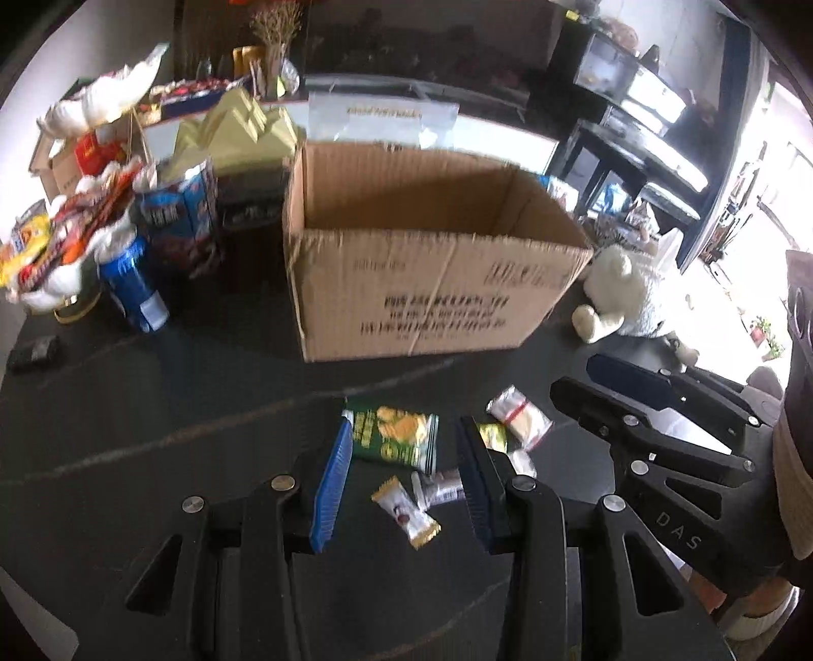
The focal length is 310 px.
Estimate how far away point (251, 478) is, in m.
0.218
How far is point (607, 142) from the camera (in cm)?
125.2
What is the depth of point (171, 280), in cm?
28.8
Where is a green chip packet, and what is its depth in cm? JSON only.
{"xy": [387, 434], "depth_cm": 25.1}
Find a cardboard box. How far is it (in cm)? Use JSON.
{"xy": [413, 251], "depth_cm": 18.5}
